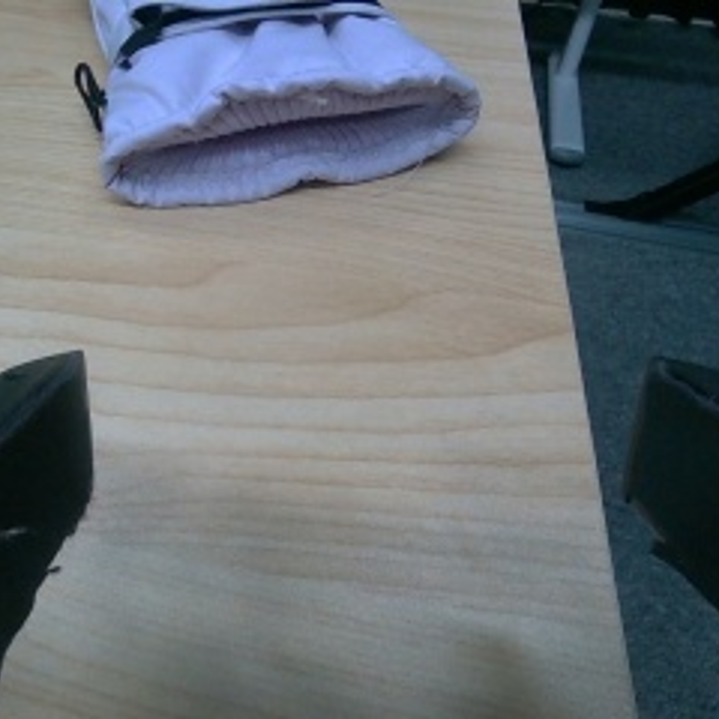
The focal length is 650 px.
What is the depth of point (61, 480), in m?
0.082
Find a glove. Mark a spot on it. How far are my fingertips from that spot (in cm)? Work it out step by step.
Where the fingertips would meet: pixel (344, 396), depth ~ 11.2 cm
Glove: pixel (268, 97), depth ~ 18.2 cm
Forward = object depth - fingertip depth = 18.2 - 11.2 = 7.0 cm
Right of the fingertips ~ -1.6 cm
Down from the fingertips ~ -8.0 cm
Straight-line distance = sqrt(forward**2 + right**2 + down**2) = sqrt(7.0**2 + (-1.6)**2 + (-8.0)**2) = 10.7 cm
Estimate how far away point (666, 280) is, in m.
1.128
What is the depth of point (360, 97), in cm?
19.0
